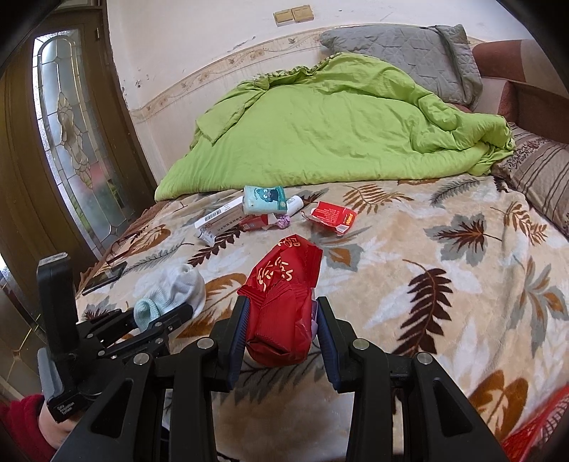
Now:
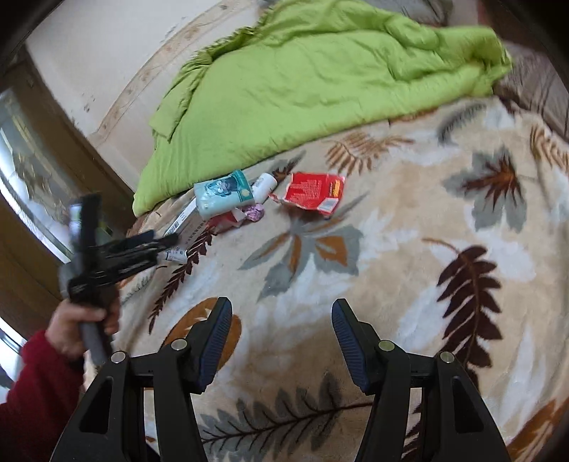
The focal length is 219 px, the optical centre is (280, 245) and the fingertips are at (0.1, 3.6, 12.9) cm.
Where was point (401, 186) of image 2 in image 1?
[396, 226]
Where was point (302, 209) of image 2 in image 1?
[323, 226]
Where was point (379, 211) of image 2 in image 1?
[377, 238]
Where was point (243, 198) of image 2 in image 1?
[280, 208]
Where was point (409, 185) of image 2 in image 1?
[401, 227]
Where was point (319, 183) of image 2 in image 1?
[337, 213]
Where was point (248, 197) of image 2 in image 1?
[284, 208]
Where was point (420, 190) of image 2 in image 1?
[408, 232]
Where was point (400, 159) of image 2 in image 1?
[399, 209]
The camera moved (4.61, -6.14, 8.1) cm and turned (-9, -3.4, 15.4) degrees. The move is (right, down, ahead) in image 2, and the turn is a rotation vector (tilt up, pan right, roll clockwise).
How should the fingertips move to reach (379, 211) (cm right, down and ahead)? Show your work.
Match in image 1: (377, 238)
Lens distortion: small
Corrected for the turn = (377, 238) rotated by (9, 3.4, -15.4) degrees = (385, 174)
Shift in y = 174 − 211 = -37 px
Pixels from centre = 174 − 245 = -71 px
Depth = (focal length × move down − pixels from centre × move ahead) ÷ shift = (219 × (-6.14) − (-71) × 8.1) ÷ (-37) = (-1344.66 − (-575.1)) ÷ (-37) = -769.56 ÷ (-37) = 20.8 cm
Right of the camera ≈ 10.2 cm
Down from the camera ≈ -3.5 cm
Offset = (right, down, depth) − fingertips = (10.2, -3.5, 20.8) − (0.1, 3.6, 12.9) = (10.1, -7.1, 7.9) cm
Between the fingers? no
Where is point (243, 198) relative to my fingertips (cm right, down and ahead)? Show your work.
Match in image 1: (280, 208)
Lens distortion: small
Corrected for the turn = (280, 208) rotated by (9, 3.4, -15.4) degrees = (278, 171)
Shift in x = 278 − 243 = 35 px
Pixels from centre = 278 − 280 = -2 px
Depth = (focal length × move right − pixels from centre × move ahead) ÷ shift = (219 × 4.61 − (-2) × 8.1) ÷ 35 = (1009.59 − (-16.2)) ÷ 35 = 1025.79 ÷ 35 = 29.3 cm
Right of the camera ≈ -5.2 cm
Down from the camera ≈ -6.4 cm
Offset = (right, down, depth) − fingertips = (-5.2, -6.4, 29.3) − (0.1, 3.6, 12.9) = (-5.3, -10.0, 16.4) cm
Between the fingers? no
